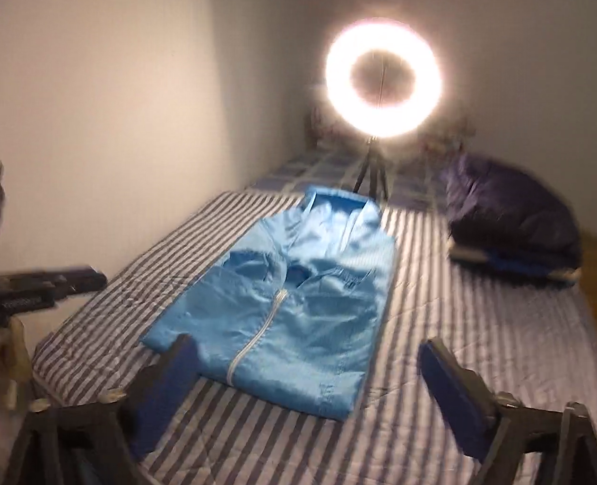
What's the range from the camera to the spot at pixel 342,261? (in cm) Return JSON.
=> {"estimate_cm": 49.5}
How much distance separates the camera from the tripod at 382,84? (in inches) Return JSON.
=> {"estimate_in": 25.0}
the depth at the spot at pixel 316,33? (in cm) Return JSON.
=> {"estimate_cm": 138.4}
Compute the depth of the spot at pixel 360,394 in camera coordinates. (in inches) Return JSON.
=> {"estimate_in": 12.1}
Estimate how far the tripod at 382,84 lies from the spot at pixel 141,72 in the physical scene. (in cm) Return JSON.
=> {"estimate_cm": 57.9}
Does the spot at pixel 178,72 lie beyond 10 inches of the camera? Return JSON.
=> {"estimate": true}
